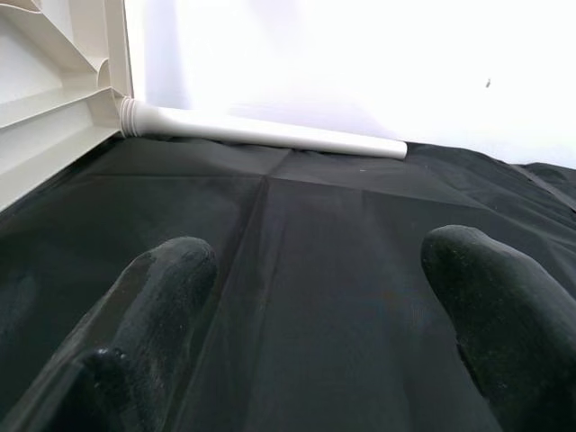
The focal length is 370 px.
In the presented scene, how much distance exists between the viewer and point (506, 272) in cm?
7.2

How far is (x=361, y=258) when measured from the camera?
0.249m

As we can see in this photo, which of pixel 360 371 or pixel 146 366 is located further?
pixel 360 371

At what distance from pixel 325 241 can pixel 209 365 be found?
132mm

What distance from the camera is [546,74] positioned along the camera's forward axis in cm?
54.1

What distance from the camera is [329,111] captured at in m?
0.596

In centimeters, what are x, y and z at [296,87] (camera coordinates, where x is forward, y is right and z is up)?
(58.7, 1.0, 19.5)

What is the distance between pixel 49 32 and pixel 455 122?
54.2 cm

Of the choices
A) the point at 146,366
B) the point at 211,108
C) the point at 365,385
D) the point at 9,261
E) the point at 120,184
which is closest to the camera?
the point at 146,366

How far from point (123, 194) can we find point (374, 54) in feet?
1.412

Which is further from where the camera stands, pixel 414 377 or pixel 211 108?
pixel 211 108

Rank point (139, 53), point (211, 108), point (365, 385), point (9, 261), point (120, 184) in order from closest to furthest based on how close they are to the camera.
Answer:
point (365, 385)
point (9, 261)
point (120, 184)
point (139, 53)
point (211, 108)

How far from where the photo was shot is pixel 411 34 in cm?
54.0

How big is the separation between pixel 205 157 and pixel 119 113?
0.428ft

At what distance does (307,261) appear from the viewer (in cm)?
23.9

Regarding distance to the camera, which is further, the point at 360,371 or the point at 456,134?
the point at 456,134

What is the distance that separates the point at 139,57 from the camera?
45.9 centimetres

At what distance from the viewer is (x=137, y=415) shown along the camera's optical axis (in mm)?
61

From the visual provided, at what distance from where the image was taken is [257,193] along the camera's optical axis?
13.19 inches

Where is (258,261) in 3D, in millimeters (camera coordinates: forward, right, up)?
(232, -20, -33)

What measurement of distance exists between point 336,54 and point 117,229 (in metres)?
0.442

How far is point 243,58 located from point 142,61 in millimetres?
166

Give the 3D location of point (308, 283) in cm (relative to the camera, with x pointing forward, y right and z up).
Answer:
(21.7, 1.1, -4.4)
